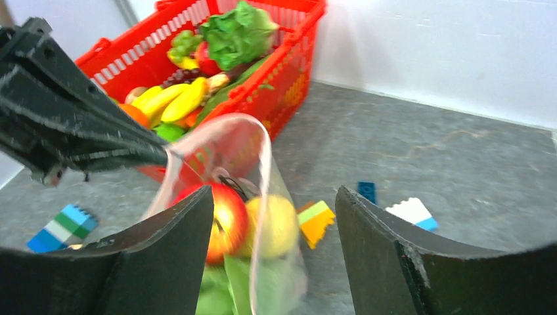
Measure point (x=427, y=210) to point (x=311, y=208), straight line. Measure in inches. Return JSON.
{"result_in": 8.5}
What depth does the camera see point (x=476, y=228) at? Measure in inches. Return JSON.
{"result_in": 19.4}
Which lies at a shorter distance from the camera: point (x=427, y=210) or point (x=87, y=133)? Return JSON.
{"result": "point (x=87, y=133)"}
Estimate depth: point (x=297, y=21). Measure in inches. Return JSON.
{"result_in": 23.4}
Between point (x=136, y=189) and point (x=293, y=182), how far is it? Measure in inches. Return JSON.
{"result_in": 13.4}
How distant is point (x=297, y=21) from point (x=87, y=133)? Measure in inches. Return JSON.
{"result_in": 20.3}
How far away does point (x=293, y=182) sit from the point where this was shot? Measure in inches. Return JSON.
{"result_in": 22.9}
Give the depth of point (x=136, y=189) relative to the camera. Measure in inches. Return JSON.
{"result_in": 24.1}
